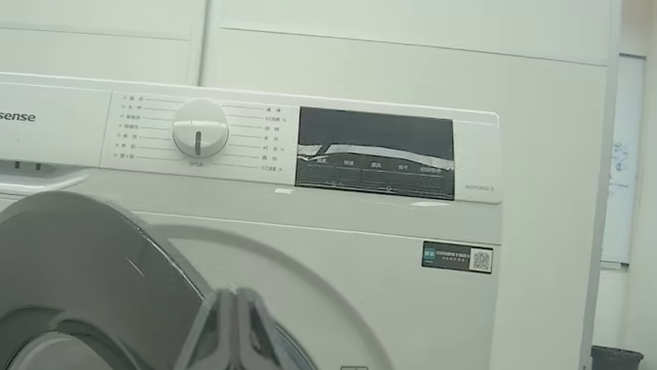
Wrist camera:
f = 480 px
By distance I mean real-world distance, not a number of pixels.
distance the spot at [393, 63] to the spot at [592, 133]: 49.6 centimeters
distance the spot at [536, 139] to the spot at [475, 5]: 34.1 centimeters
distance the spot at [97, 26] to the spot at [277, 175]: 86.9 centimeters
